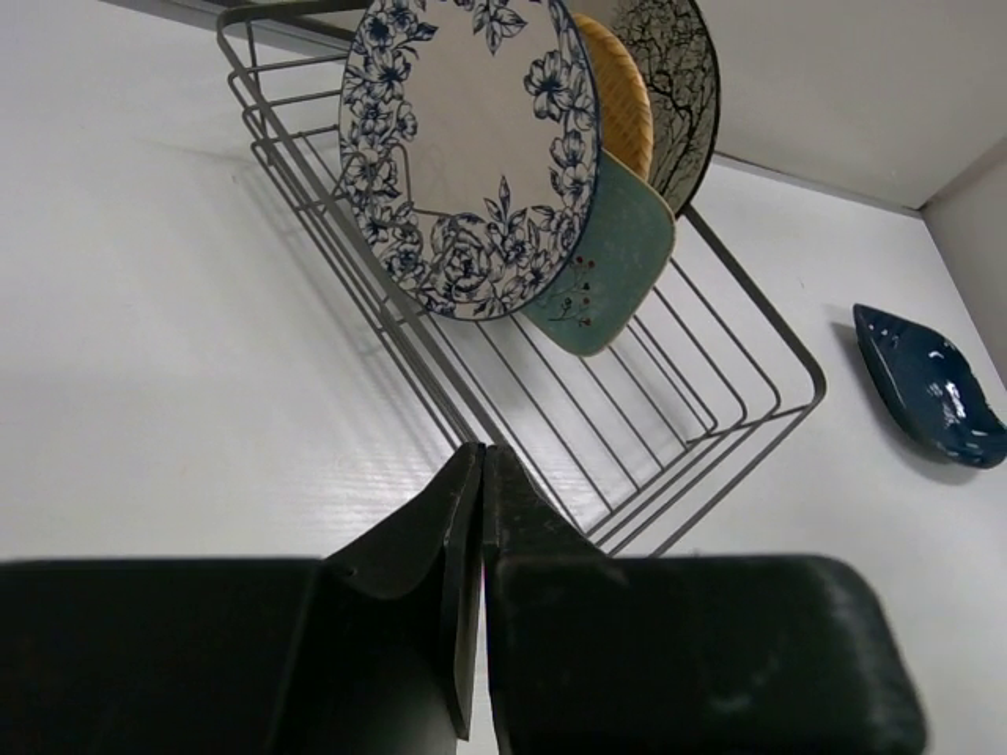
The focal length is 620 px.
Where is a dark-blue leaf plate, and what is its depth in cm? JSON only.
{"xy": [932, 386], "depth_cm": 64.0}
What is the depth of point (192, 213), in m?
0.419
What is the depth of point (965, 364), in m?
0.665
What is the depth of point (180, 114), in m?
0.450
